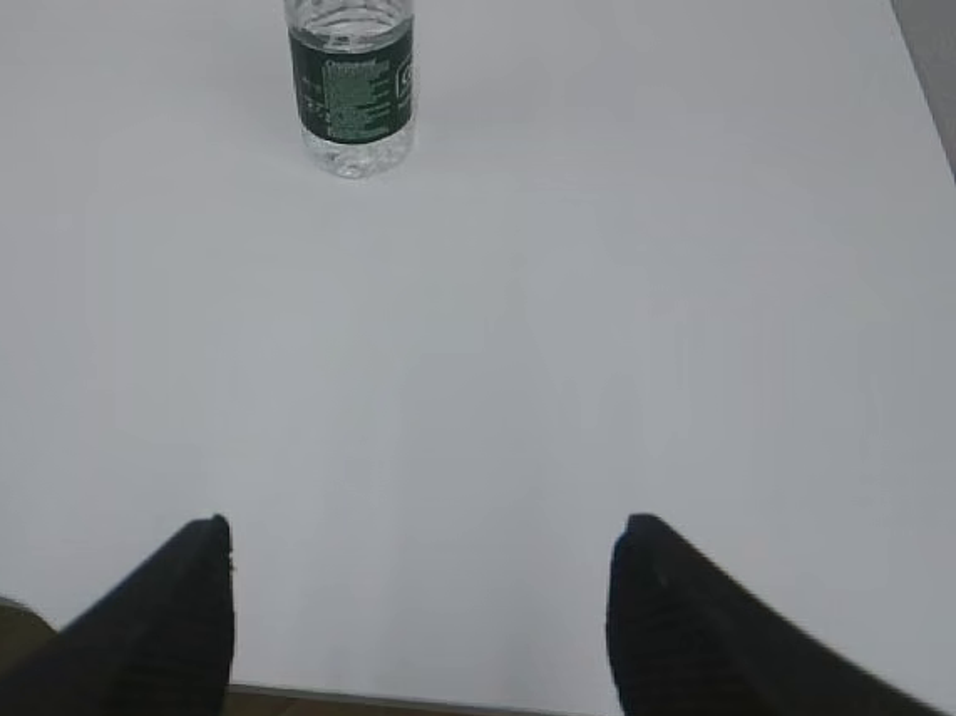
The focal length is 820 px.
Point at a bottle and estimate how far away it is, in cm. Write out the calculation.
Pixel: (350, 46)
Endpoints: (295, 89), (412, 88)
Span in pixels = √((412 − 295)² + (89 − 88)²) = 117 px
Physical span ≈ 5.7 cm
Depth = focal length × physical span / span in pixels = 820 × 5.7 / 117 = 39.9 cm
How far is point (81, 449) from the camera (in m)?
0.345
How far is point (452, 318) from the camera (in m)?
0.385
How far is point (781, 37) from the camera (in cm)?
49.9
